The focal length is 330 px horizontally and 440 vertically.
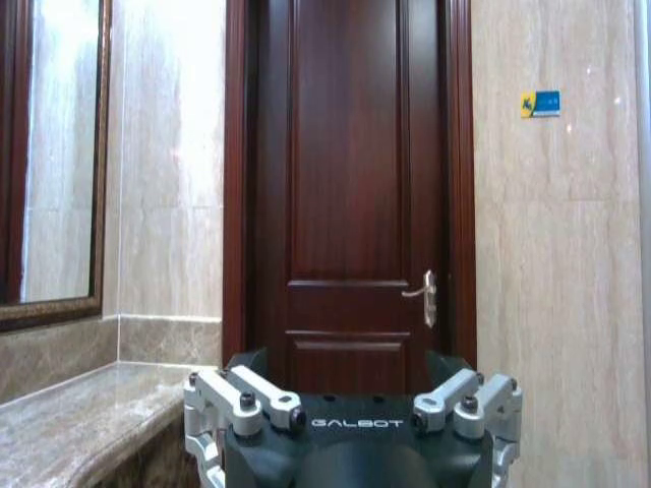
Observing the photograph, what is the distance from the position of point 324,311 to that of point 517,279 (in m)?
0.627

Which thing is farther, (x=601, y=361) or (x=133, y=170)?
(x=133, y=170)

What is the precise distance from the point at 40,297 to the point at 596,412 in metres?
1.810

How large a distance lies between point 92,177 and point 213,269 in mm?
444

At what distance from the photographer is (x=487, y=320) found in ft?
3.361

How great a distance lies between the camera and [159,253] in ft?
3.646

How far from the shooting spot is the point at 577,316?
100.8cm

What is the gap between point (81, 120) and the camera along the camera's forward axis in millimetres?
1142

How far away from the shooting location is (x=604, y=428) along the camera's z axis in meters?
0.982

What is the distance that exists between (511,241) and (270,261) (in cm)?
80.3

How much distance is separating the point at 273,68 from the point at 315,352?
2.616 ft

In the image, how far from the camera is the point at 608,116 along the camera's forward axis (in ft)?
3.413

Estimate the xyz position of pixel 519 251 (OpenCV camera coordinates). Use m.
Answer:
(0.584, 0.014, 1.032)

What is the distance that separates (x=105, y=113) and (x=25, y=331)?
1.856 ft

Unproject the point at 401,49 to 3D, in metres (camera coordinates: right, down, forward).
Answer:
(0.245, -0.537, 1.193)

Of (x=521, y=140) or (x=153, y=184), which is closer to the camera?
(x=521, y=140)

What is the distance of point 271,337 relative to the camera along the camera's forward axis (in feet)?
3.801

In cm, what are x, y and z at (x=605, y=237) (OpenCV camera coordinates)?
(84.5, -1.9, 101.8)

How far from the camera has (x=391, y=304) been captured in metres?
1.143

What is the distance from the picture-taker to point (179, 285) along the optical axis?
1098 mm

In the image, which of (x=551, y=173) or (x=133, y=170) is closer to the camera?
(x=551, y=173)
